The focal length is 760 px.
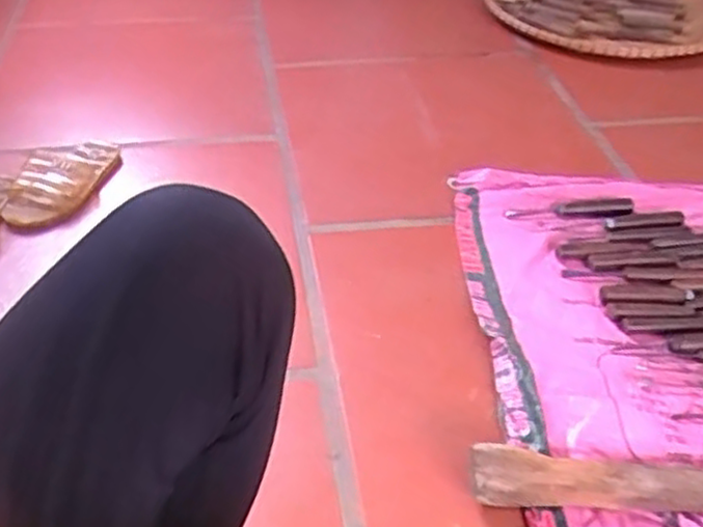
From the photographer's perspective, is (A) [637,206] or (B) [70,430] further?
(A) [637,206]

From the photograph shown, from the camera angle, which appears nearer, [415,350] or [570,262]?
[415,350]

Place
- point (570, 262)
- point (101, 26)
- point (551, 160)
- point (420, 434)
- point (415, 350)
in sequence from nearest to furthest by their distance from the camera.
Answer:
point (420, 434), point (415, 350), point (570, 262), point (551, 160), point (101, 26)

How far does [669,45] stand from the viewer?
135.9cm

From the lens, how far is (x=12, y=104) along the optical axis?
1.492 meters

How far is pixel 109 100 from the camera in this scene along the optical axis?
1.455 m

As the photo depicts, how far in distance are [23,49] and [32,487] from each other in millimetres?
1448

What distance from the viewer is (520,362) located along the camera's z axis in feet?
2.687

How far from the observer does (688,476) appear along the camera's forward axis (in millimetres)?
708

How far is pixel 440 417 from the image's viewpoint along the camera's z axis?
0.802 m

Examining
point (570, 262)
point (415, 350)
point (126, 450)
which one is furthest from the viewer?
point (570, 262)

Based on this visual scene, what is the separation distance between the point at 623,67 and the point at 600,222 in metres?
0.415

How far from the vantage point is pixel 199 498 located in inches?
15.88

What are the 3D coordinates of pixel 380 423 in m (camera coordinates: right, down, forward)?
(0.030, 0.166, 0.793)

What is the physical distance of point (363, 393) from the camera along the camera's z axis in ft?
2.703

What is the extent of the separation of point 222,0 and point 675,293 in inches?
40.14

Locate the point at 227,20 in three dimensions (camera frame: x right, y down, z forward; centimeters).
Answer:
(-23.6, -46.5, 144.8)

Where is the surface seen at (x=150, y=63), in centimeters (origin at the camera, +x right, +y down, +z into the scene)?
(-39.5, -39.2, 148.0)

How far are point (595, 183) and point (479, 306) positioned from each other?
0.291m

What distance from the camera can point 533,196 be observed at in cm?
106.4

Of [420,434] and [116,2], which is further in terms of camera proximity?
[116,2]

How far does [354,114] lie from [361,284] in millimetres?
421

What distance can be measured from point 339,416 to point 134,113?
2.764 ft
